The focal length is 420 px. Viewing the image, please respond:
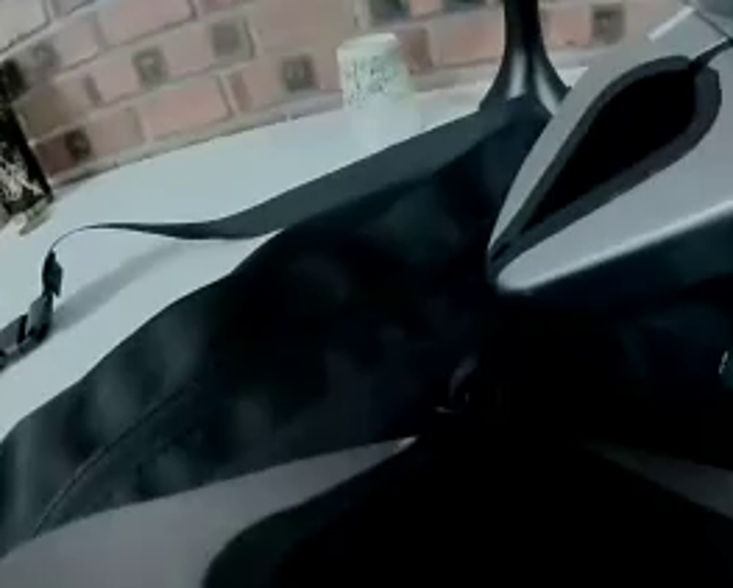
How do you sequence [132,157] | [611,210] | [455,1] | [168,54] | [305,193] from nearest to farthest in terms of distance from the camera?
1. [611,210]
2. [305,193]
3. [455,1]
4. [168,54]
5. [132,157]

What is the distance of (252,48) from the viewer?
1.402ft

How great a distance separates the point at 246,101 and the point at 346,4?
0.531ft

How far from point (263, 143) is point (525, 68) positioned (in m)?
0.281

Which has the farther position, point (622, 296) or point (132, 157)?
point (132, 157)

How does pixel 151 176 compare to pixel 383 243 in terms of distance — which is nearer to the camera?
pixel 383 243

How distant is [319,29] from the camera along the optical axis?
0.408 m

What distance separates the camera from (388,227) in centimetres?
17.4

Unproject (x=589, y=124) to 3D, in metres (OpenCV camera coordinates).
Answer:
(0.068, -0.053, 0.111)

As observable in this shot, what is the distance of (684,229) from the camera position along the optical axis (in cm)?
7.6

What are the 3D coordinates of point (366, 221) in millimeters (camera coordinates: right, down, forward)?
(-1, -30, 176)

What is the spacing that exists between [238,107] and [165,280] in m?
0.276

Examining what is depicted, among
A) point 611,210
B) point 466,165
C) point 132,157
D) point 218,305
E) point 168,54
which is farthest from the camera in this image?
point 132,157

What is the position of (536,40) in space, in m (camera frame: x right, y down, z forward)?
(0.138, -0.219, 0.301)

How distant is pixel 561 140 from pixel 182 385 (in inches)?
5.77

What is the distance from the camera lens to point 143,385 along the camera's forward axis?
0.455ft

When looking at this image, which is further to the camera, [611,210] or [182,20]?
[182,20]

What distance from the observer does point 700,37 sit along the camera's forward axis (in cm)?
8.0

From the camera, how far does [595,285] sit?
10.1cm

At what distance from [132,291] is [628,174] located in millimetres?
312

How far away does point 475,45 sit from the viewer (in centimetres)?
40.5

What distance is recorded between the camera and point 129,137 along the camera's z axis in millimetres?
508

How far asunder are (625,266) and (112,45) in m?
0.569
